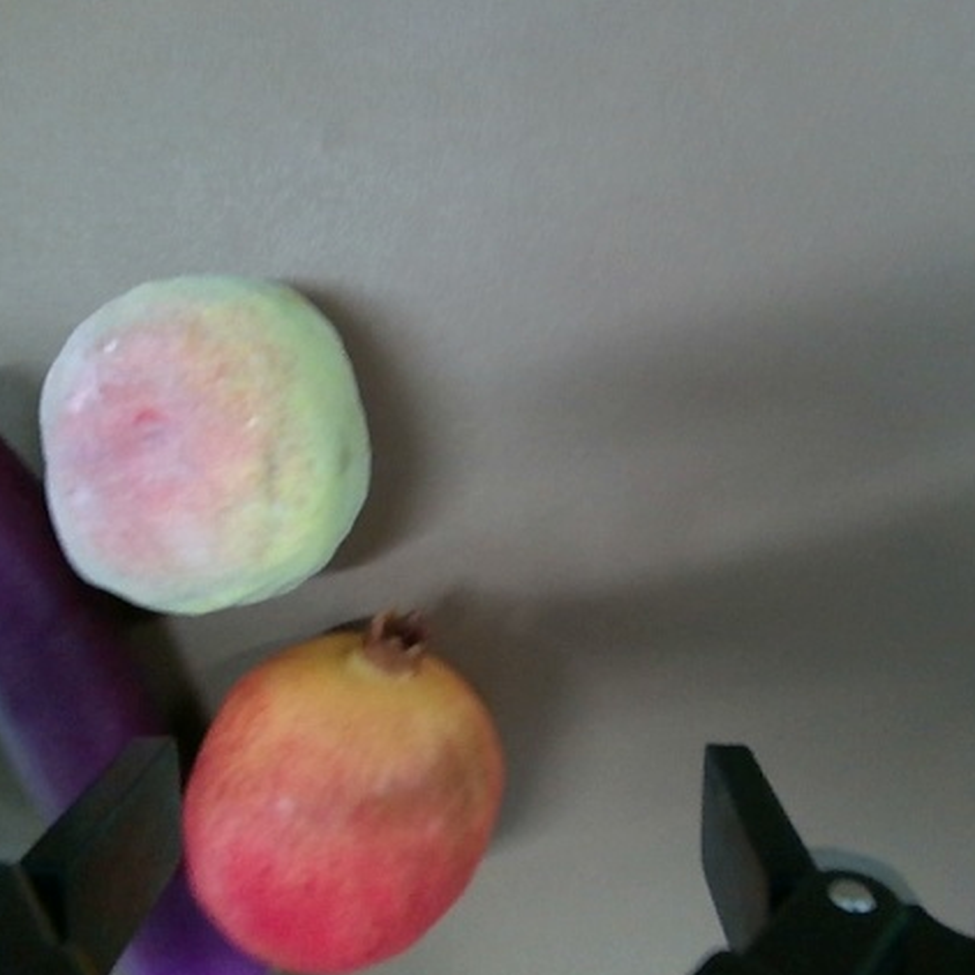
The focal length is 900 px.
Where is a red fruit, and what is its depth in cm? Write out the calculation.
Location: (345, 784)
Edge pixels: (204, 909), (475, 693)
Size in pixels = √((475 − 204)² + (909 − 693)²) = 347 px
Real size ≈ 7.5 cm
Distance from the camera = focal length × real size ÷ size in pixels = 900 × 7.5 ÷ 347 = 19.5 cm
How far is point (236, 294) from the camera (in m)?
0.195
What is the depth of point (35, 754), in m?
0.224
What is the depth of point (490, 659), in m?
0.247
